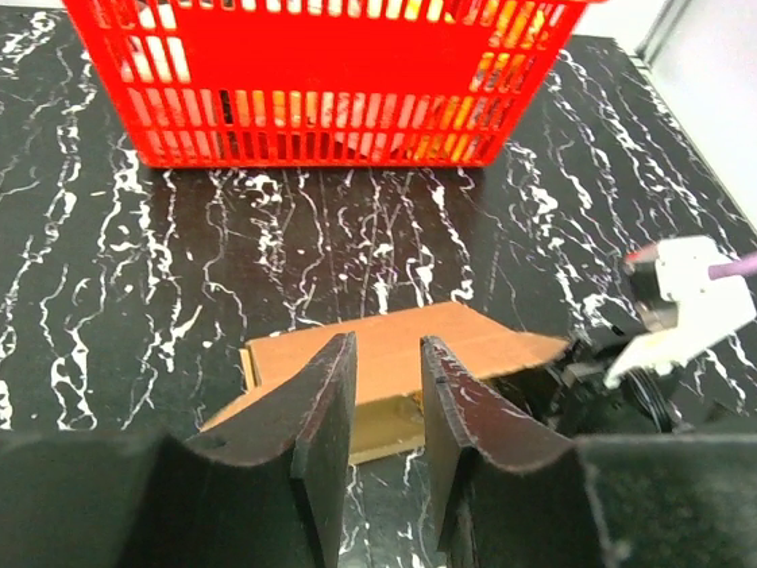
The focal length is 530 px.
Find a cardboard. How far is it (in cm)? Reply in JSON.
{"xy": [491, 350], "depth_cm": 33.5}
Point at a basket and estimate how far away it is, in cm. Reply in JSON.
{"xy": [261, 60], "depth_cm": 43.7}
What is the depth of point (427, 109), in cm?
51.5
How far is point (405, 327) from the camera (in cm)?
39.2
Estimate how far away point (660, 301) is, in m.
0.242
